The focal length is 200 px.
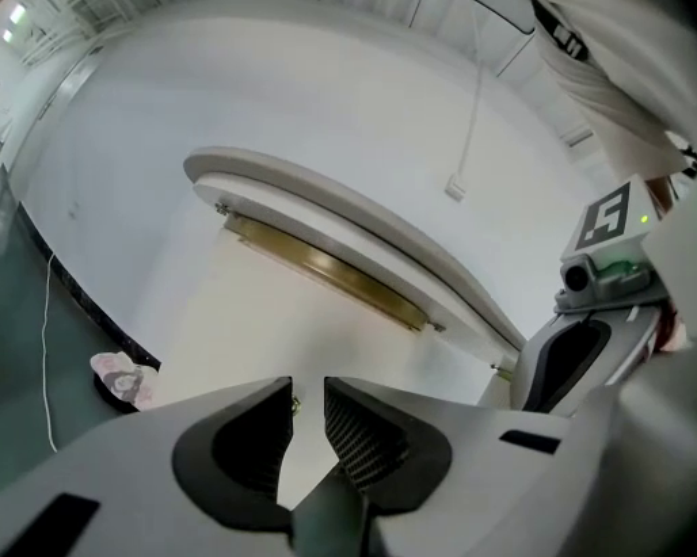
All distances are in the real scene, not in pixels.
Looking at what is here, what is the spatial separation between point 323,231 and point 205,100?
1.184 metres

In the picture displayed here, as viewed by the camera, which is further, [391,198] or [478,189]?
[478,189]

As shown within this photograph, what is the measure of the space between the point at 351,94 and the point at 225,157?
103.5 centimetres

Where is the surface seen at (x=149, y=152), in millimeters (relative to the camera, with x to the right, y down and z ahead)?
(-911, -610, 598)

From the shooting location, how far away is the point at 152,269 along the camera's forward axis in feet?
1.981

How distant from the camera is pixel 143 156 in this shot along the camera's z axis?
59.0 cm

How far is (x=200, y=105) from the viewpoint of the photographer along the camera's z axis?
0.645 m

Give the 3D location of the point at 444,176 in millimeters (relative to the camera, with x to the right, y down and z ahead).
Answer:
(436, -447, 837)

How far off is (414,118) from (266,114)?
68.6cm

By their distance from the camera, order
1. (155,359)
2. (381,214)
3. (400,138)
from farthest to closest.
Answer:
1. (400,138)
2. (155,359)
3. (381,214)

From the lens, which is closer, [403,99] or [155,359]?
[155,359]

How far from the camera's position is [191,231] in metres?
0.641

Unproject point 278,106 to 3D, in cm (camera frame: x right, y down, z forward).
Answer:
(-28.5, -77.6, 71.6)

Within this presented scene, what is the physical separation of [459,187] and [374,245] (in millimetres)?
886

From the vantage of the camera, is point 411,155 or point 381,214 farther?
point 411,155

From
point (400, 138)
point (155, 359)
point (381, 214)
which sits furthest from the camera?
point (400, 138)

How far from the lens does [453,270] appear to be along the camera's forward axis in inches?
5.37

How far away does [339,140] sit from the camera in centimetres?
75.8

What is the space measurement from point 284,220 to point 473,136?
49.58 inches

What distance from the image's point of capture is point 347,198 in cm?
11.2

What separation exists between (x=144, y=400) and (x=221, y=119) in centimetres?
116.9

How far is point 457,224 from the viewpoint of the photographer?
2.742ft

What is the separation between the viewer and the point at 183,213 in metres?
0.635
